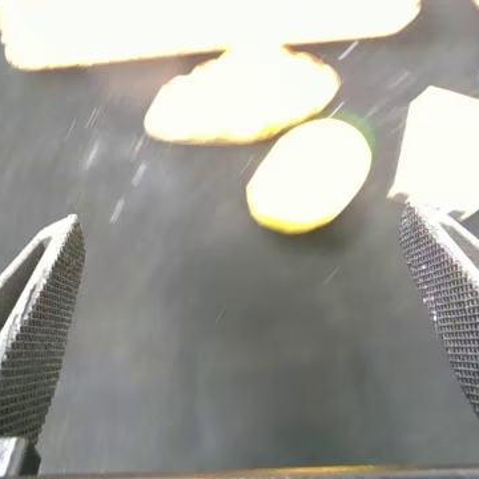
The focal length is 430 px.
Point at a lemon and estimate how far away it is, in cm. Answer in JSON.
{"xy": [310, 173], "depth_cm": 28.5}
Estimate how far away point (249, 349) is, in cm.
27.9
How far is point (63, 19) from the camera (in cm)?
36.0
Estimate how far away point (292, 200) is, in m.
0.288
